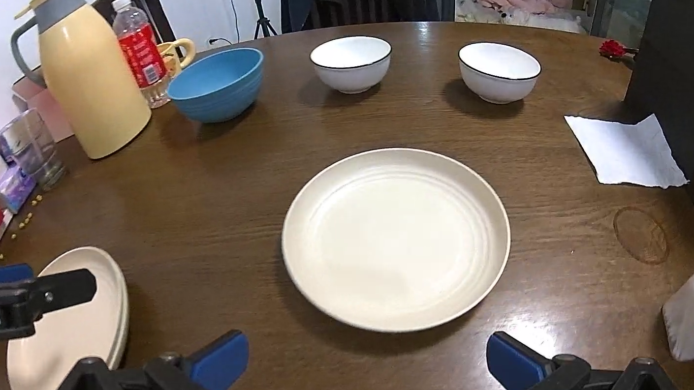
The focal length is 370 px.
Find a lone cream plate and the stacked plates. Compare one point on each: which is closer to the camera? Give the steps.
Lone cream plate: at (396, 237), depth ≈ 33.6 cm
Stacked plates: at (67, 335), depth ≈ 29.1 cm
Depths: 29.1 < 33.6
Answer: stacked plates
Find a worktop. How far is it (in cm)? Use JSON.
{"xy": [210, 207], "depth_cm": 38.7}
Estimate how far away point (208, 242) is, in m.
0.357
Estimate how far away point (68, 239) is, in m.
0.387
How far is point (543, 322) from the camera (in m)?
0.281
